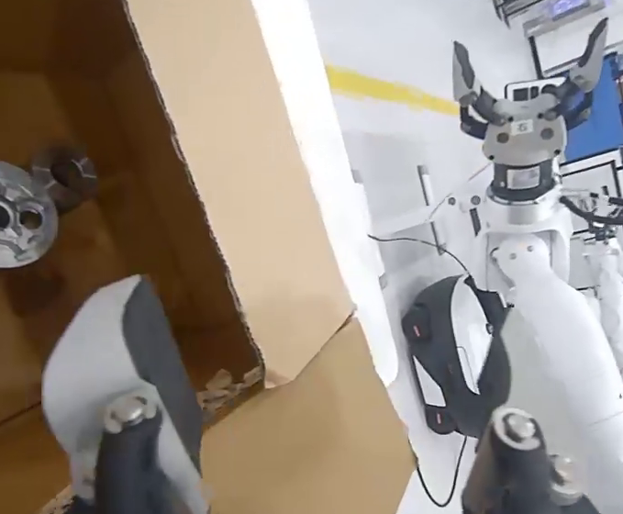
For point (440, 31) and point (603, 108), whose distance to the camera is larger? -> point (603, 108)
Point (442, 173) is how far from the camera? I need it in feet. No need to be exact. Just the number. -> 9
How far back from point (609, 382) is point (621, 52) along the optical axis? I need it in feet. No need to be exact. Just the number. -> 15
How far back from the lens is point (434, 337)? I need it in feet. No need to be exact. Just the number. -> 6
